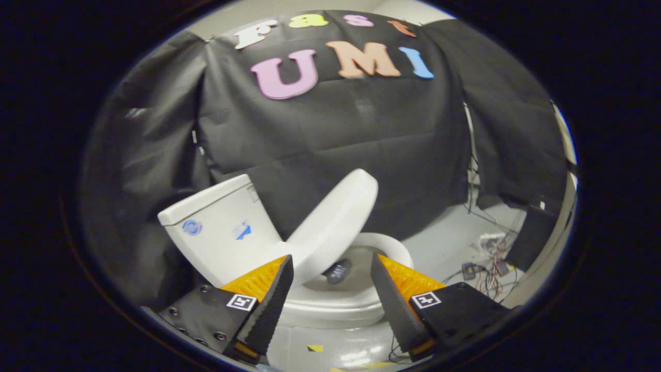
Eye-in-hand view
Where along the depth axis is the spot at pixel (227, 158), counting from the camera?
That's 25.5 inches.

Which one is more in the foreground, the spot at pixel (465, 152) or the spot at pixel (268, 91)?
Looks like the spot at pixel (268, 91).

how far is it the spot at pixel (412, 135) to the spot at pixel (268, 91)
approx 28.4 inches

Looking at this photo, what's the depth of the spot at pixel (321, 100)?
Estimated at 25.3 inches.

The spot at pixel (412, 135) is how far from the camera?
That's 28.2 inches.

